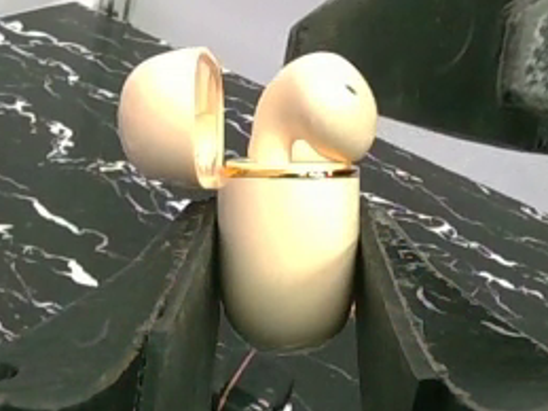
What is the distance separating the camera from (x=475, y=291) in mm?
644

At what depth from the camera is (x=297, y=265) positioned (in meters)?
0.122

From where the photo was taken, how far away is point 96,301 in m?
0.099

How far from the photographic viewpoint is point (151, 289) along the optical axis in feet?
0.339

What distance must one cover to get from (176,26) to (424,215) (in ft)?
1.410

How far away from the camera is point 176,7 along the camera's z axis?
0.983m

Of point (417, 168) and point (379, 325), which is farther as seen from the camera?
point (417, 168)

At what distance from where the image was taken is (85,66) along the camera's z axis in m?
0.816

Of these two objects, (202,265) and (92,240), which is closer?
(202,265)

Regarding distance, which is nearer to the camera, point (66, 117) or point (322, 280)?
point (322, 280)

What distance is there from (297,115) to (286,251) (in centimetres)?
2.0

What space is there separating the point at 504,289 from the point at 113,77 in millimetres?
422

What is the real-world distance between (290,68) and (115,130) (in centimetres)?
61.4

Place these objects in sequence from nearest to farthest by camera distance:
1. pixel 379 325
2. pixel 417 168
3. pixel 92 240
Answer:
pixel 379 325, pixel 92 240, pixel 417 168

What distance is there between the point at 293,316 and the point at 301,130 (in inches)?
1.08

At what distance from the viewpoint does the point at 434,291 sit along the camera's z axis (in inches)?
4.07

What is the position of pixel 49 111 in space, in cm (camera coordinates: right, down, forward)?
(-19.6, -8.3, 72.3)

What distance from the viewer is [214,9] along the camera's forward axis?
3.136ft

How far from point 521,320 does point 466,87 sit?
49.1cm

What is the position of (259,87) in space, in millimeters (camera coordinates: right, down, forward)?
(-16, -126, 875)

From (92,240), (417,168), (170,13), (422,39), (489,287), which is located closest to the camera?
(422,39)

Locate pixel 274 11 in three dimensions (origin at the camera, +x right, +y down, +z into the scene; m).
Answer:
(0.000, -0.219, 0.918)

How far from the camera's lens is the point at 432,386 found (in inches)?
2.91
